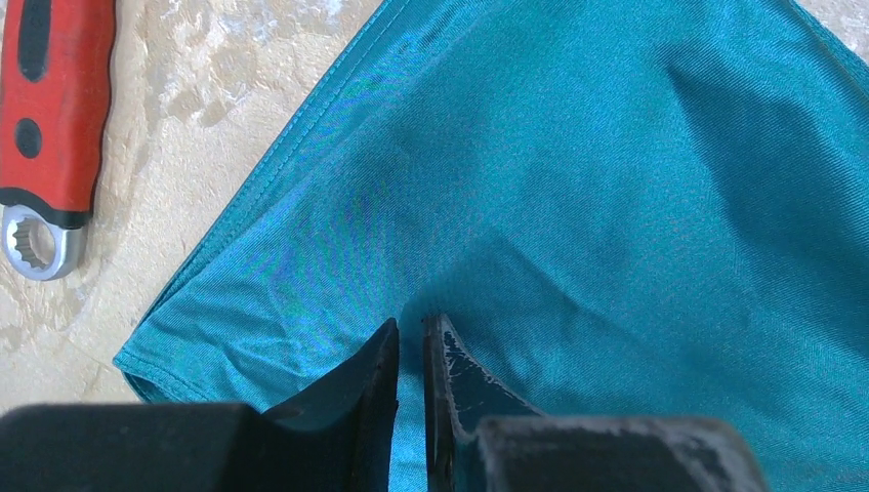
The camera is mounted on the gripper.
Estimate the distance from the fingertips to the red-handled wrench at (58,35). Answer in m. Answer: It measures 0.157 metres.
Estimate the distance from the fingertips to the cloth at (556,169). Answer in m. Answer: It measures 0.067 metres.
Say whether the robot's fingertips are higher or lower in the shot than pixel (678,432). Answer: In the shot, the robot's fingertips appear higher than pixel (678,432).
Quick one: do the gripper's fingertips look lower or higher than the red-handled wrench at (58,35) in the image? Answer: In the image, the gripper's fingertips appear lower than the red-handled wrench at (58,35).
